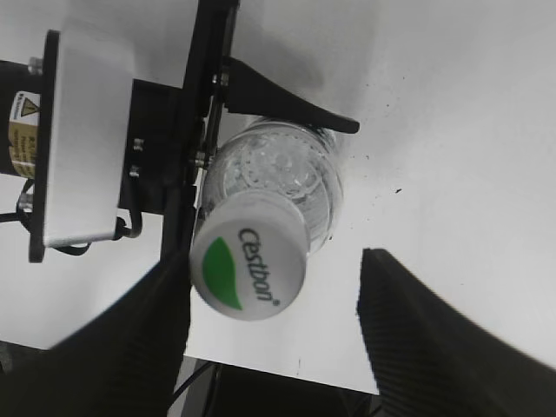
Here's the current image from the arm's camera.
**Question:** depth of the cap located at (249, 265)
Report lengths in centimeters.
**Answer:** Approx. 11.3 cm.

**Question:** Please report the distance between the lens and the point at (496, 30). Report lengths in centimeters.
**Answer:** Approx. 23.6 cm.

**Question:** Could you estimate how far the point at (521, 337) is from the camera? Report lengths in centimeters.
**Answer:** Approx. 28.9 cm.

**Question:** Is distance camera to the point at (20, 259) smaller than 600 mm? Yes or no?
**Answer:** Yes.

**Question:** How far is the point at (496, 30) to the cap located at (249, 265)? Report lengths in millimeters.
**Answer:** Approx. 207 mm.

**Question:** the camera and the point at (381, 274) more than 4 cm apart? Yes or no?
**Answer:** Yes.

